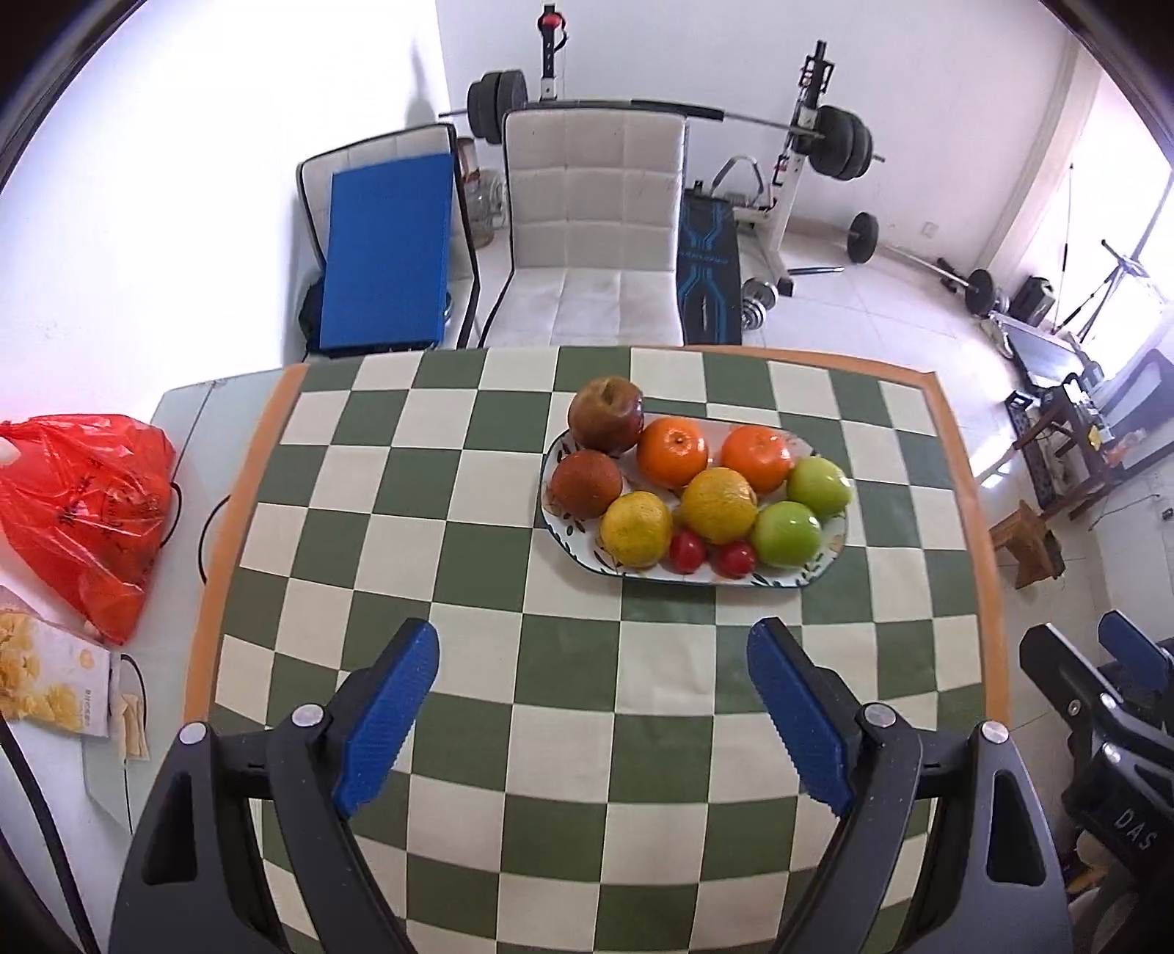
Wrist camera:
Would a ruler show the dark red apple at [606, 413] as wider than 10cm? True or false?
False

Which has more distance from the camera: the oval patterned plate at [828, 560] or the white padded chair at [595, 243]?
white padded chair

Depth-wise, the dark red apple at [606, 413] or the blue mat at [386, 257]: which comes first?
dark red apple

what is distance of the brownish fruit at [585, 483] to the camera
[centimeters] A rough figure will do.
35

